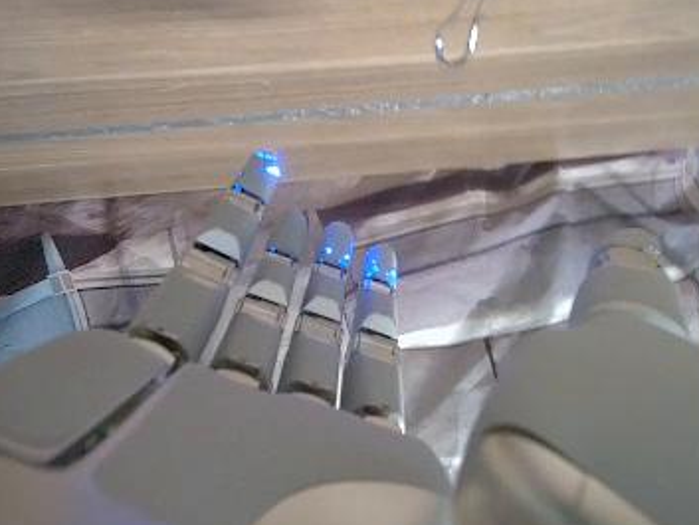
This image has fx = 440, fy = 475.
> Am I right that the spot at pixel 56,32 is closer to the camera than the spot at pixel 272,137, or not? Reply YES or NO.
YES
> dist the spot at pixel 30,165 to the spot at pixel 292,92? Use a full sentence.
The real-world distance between the spot at pixel 30,165 and the spot at pixel 292,92 is approximately 29.0 cm.
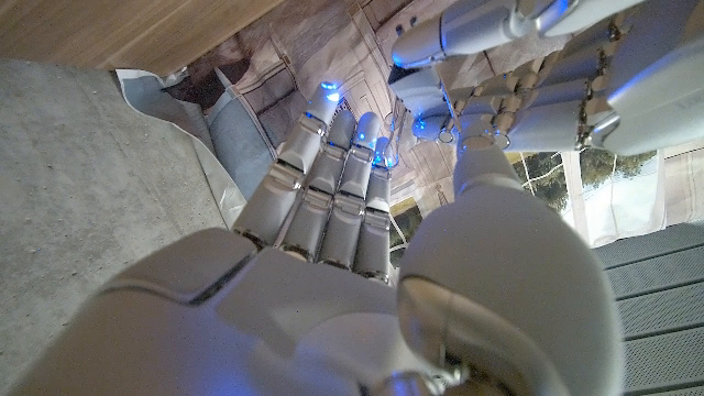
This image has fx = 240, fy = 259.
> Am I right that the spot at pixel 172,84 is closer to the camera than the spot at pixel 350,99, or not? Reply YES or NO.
NO
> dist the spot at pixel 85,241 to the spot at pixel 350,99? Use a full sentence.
The real-world distance between the spot at pixel 85,241 and the spot at pixel 350,99 is approximately 53.8 cm.
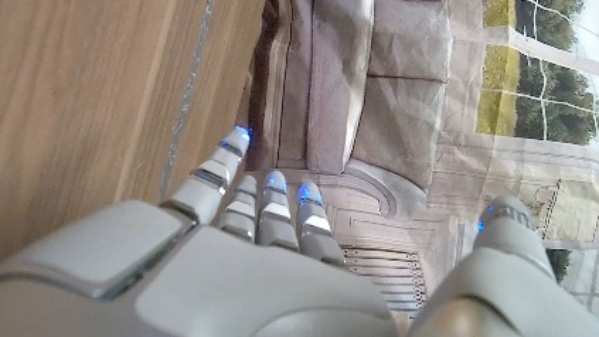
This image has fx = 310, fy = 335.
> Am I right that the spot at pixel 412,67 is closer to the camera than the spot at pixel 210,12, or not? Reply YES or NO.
NO
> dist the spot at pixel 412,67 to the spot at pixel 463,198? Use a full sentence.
The real-world distance between the spot at pixel 412,67 and the spot at pixel 463,198 is approximately 25.3 cm.
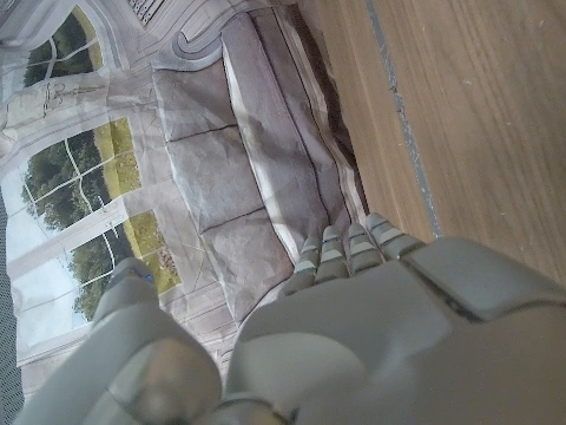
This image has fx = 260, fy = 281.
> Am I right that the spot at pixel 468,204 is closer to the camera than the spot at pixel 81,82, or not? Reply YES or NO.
YES
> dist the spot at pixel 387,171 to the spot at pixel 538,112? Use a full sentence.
The real-world distance between the spot at pixel 387,171 and the spot at pixel 538,112 is approximately 24.1 cm.
